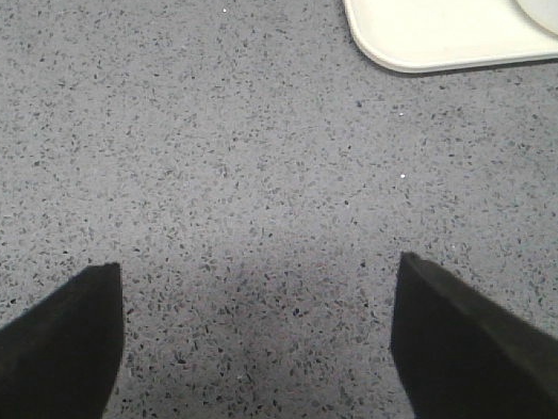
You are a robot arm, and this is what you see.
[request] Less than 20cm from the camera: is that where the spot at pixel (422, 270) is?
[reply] Yes
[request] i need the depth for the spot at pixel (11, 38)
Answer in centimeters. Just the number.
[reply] 28.6
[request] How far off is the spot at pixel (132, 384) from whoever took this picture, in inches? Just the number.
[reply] 9.1
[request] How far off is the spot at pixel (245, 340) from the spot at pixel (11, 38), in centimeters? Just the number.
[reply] 21.1
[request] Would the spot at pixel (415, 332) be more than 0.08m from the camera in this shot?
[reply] Yes
